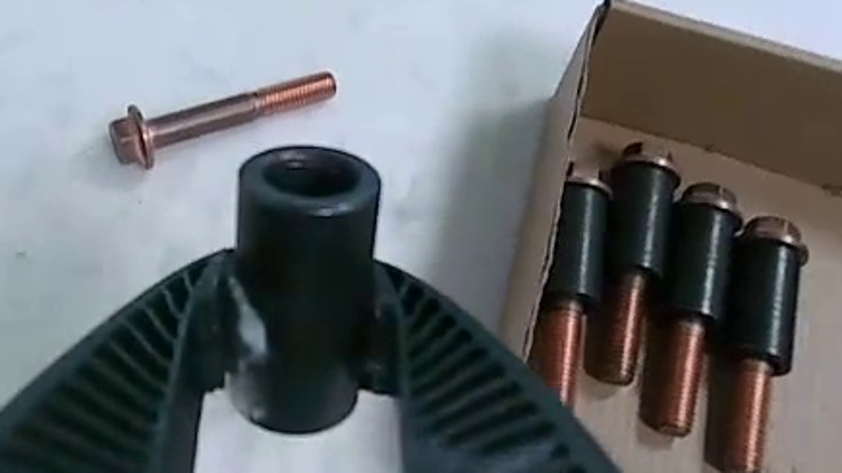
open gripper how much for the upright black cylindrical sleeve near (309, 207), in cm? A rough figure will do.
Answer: Probably around 2 cm.
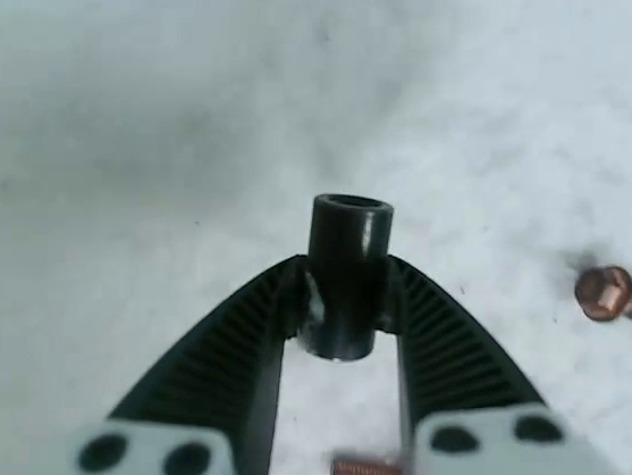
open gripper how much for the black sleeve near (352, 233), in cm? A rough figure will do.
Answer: Probably around 2 cm.
